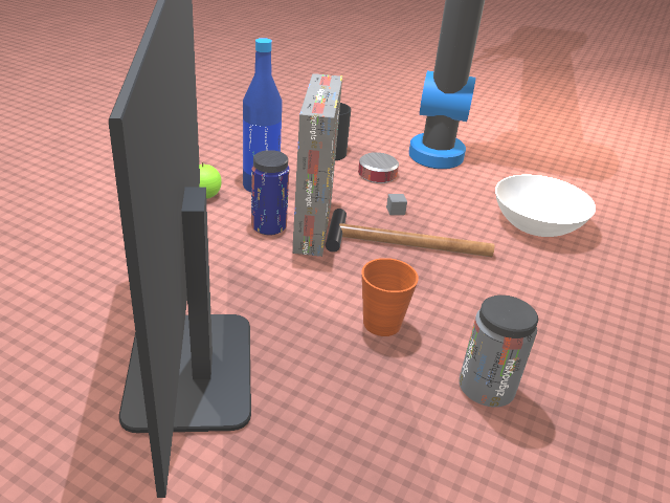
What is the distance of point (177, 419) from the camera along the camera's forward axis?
81.5 centimetres

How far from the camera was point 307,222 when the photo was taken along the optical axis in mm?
1114

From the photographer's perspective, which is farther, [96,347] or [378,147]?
[378,147]

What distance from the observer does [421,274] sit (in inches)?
44.66

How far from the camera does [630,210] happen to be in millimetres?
1378

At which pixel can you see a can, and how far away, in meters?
[378, 168], 1.372 meters

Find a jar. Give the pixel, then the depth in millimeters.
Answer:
(269,192), 1136 millimeters

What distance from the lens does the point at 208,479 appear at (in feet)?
2.494

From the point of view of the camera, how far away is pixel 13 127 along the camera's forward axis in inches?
58.37

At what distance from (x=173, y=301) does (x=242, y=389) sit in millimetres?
264

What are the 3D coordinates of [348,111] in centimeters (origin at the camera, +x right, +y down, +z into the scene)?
(2.9, -31.2, 144.6)

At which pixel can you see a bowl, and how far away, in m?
(543, 204), 1.338 m

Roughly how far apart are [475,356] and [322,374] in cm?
21.2

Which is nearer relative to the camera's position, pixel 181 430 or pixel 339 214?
pixel 181 430

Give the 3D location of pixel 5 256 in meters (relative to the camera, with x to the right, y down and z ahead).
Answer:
(-0.566, 0.008, 1.078)

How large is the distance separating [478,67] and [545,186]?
842mm

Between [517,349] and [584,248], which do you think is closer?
[517,349]

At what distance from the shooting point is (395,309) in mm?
955

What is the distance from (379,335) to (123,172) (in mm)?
661

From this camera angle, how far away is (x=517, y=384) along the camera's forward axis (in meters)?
0.880
